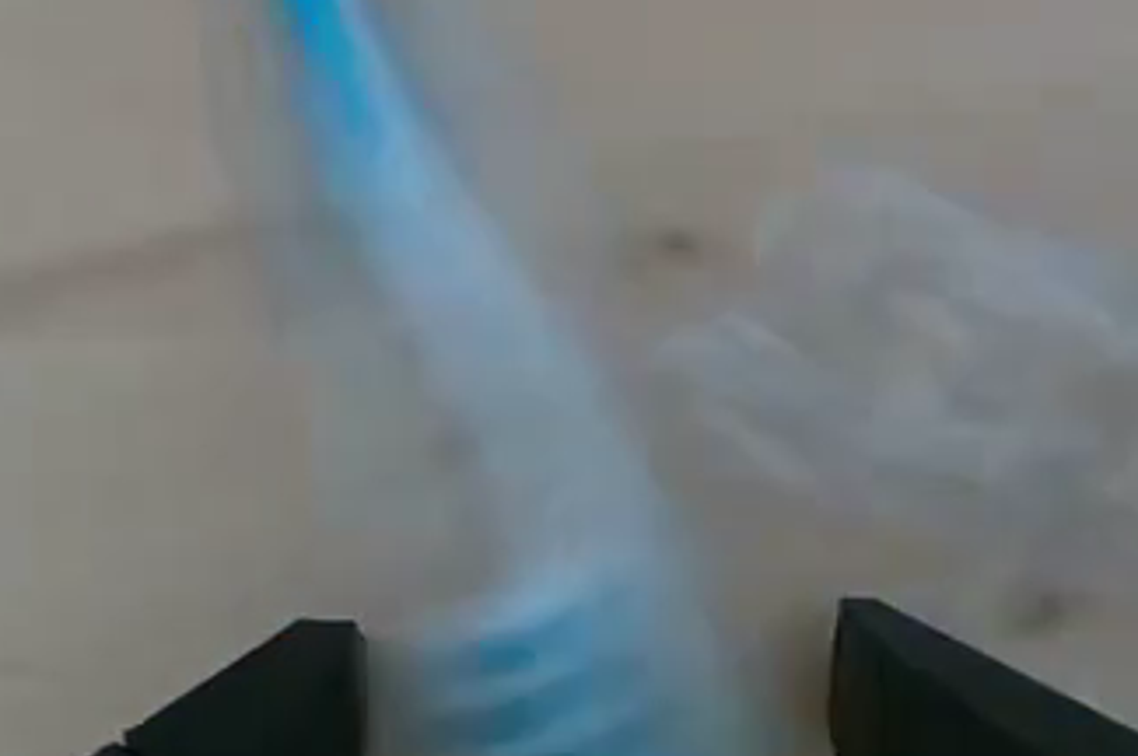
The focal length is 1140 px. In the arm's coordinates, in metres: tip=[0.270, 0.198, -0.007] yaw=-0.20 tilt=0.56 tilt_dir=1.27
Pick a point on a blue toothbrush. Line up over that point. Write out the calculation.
Blue toothbrush: at (579, 754)
Going straight down, the gripper lands at: (593, 641)
Offset right in the image: about -0.002 m
Offset up in the image: about -0.011 m
Image right, in the arm's axes = (cos(yaw), sin(yaw)) = (cos(-0.20), sin(-0.20)) = (0.980, -0.199)
Image up, in the arm's axes = (-sin(yaw), cos(yaw)) = (0.199, 0.980)
Move = offset right * image right + offset up * image up = -0.002 * (0.980, -0.199) + (-0.011) * (0.199, 0.980) = (-0.004, -0.010) m
Target = tip + move = (0.270, 0.198) + (-0.004, -0.010) = (0.266, 0.188) m
Distance to move = sqrt((-0.004)^2 + (-0.010)^2) = 0.011 m
Lined up already (within 0.02 m)? 0.011 < 0.02, so yes
